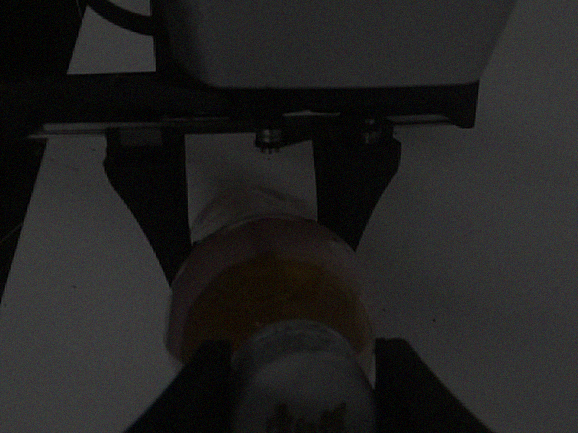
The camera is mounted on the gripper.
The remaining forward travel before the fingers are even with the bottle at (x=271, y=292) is twenty-seven millimetres.
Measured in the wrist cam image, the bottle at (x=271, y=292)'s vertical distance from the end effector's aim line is eight millimetres up.
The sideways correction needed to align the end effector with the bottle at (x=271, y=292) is eight millimetres to the left.
